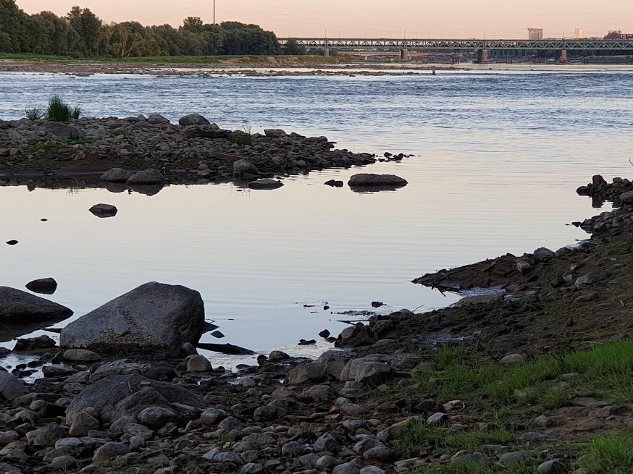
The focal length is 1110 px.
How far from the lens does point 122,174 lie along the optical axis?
87.5ft

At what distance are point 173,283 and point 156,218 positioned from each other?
22.0ft

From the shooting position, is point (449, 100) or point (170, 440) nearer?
point (170, 440)

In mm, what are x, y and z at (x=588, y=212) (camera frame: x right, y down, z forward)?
(4998, -455, 20367)

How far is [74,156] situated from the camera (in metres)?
29.1

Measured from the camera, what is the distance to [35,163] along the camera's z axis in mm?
28662

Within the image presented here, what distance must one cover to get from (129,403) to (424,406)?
2.17 m

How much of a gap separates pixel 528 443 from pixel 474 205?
15.0 metres

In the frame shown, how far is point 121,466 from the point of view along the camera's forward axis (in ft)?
23.3

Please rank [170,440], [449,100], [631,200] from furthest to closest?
[449,100]
[631,200]
[170,440]

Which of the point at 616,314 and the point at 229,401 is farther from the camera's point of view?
the point at 616,314

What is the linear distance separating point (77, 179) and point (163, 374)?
59.6 feet

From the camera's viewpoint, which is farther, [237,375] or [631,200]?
[631,200]

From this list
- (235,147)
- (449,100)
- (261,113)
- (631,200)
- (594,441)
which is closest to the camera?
(594,441)

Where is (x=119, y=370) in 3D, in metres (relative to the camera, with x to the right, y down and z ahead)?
(-1.75, 1.18, 9.92)

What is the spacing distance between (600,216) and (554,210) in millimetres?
1702

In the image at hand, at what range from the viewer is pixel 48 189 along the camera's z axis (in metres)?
25.0

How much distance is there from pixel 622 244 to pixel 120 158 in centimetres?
1755

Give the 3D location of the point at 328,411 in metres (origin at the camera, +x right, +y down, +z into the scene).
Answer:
(0.09, 1.30, 8.37)

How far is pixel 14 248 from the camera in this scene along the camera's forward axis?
17.1m

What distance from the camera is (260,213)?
20.9 m

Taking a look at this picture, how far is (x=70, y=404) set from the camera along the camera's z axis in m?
8.47

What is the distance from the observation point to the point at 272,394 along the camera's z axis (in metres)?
9.04
